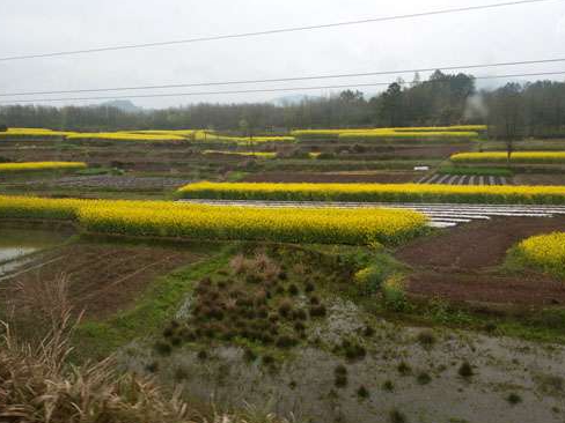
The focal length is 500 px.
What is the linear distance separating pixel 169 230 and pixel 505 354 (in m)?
11.5

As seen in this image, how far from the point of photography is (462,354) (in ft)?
27.5

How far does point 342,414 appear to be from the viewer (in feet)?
22.8

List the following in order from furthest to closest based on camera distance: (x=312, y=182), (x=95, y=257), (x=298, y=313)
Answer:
(x=312, y=182) > (x=95, y=257) > (x=298, y=313)

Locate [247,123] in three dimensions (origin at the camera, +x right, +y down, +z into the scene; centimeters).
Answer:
(-332, -836, 4736)

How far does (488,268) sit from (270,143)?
1598 inches

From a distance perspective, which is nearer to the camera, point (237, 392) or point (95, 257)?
point (237, 392)

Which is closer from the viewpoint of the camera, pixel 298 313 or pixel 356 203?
pixel 298 313

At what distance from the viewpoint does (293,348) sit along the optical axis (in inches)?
353

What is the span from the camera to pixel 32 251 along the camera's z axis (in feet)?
52.4

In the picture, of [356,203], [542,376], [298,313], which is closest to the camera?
[542,376]

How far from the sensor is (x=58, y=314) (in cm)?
932

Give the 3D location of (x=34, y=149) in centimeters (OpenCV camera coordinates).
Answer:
(-2086, -521, 4271)

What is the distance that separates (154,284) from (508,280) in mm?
8321

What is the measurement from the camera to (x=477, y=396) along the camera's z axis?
23.4 ft

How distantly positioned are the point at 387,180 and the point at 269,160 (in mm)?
14005

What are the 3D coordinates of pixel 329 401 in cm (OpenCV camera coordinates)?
(69, 278, 727)

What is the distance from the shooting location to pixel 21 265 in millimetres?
14172

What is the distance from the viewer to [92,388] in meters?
4.55

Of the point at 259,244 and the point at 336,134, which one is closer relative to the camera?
the point at 259,244

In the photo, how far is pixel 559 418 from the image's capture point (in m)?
6.49

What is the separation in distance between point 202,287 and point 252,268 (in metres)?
1.56

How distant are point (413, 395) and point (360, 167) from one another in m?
31.3
